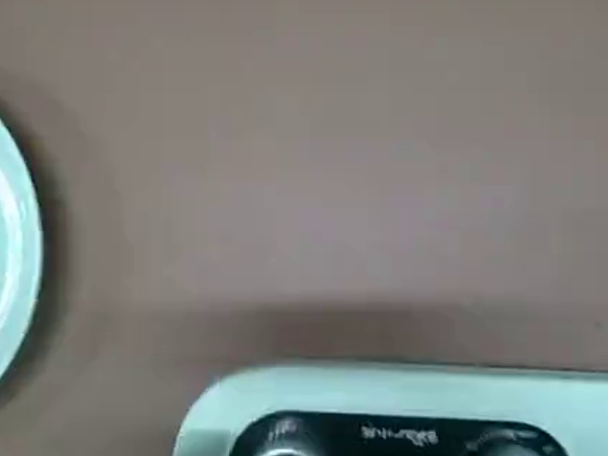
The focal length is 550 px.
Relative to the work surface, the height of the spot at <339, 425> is 5.7 cm.
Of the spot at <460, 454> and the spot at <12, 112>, the spot at <460, 454> is higher.
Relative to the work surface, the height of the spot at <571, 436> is 5.6 cm.
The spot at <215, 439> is 5.4 cm above the work surface.
